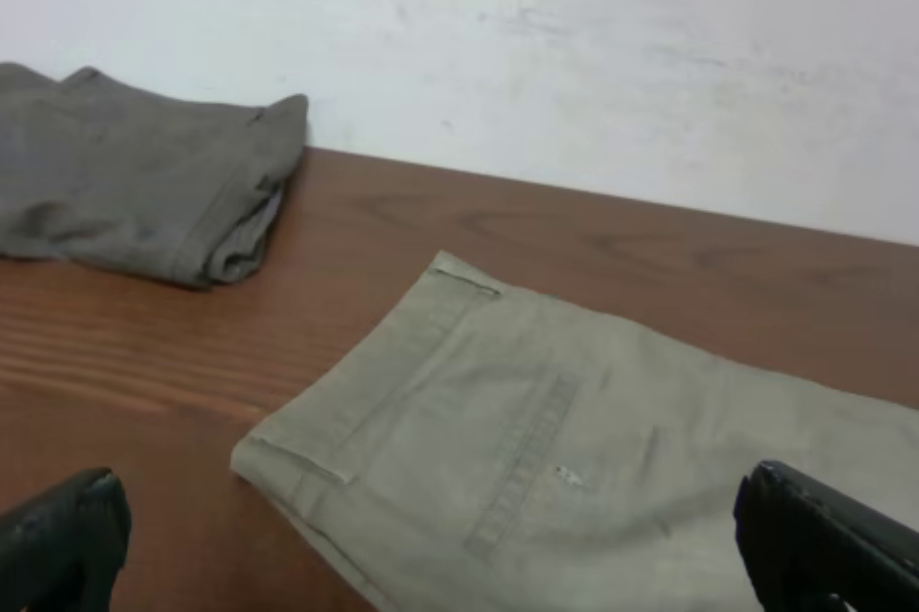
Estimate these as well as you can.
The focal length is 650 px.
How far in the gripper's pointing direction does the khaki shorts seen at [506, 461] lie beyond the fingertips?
6.9 inches
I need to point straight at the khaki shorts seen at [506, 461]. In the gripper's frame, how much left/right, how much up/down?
right 1.4 inches, down 6.0 inches
